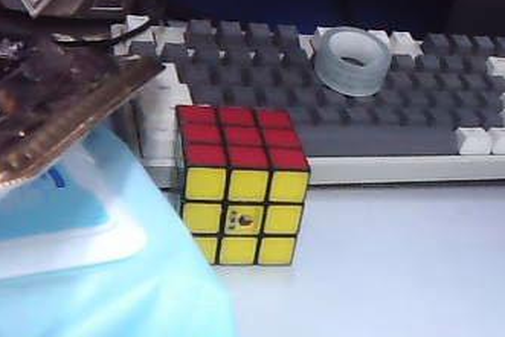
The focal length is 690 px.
Prompt: How wide does the colourful puzzle cube measure? (Unit: meters) Just the number.
Response: 0.054

Prompt: How long is the colourful puzzle cube physically? (Unit: meters) Just the number.
Response: 0.076

